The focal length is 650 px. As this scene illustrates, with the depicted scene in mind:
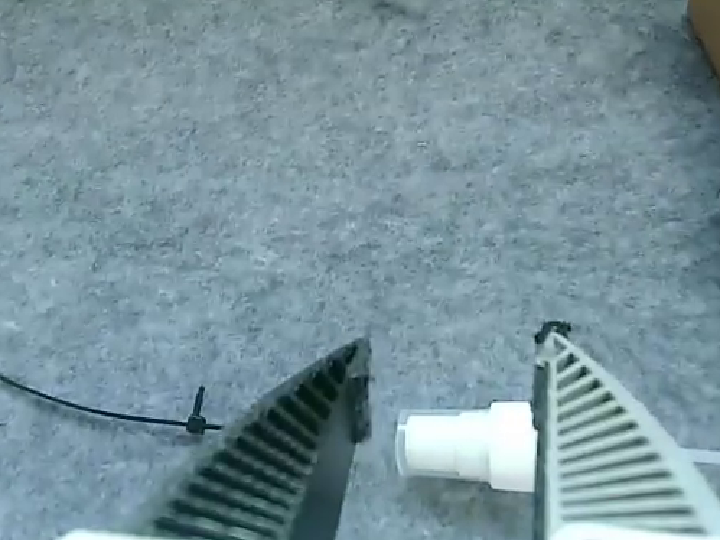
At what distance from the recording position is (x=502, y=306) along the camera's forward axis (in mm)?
195

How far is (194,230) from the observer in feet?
0.751

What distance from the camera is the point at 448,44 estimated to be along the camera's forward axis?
0.238m

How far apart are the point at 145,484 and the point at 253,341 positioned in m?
0.051

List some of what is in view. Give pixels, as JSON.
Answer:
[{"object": "black zip tie", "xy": [101, 412]}]

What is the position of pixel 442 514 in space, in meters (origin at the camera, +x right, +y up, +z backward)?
(0.022, -0.066, -0.176)

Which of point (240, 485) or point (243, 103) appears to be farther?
point (243, 103)

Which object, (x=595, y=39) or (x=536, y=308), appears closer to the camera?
(x=536, y=308)

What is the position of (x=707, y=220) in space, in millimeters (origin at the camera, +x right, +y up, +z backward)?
(104, 15, -192)

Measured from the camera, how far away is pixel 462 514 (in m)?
0.174

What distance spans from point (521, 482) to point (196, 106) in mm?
179

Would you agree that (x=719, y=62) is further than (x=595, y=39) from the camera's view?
No

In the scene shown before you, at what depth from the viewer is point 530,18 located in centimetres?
23.6

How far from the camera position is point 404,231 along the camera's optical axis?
212 millimetres

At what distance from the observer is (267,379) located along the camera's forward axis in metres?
0.201

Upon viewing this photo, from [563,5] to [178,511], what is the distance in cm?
21.9

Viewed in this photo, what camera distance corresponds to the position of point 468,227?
20.7 centimetres

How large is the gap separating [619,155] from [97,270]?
180 mm
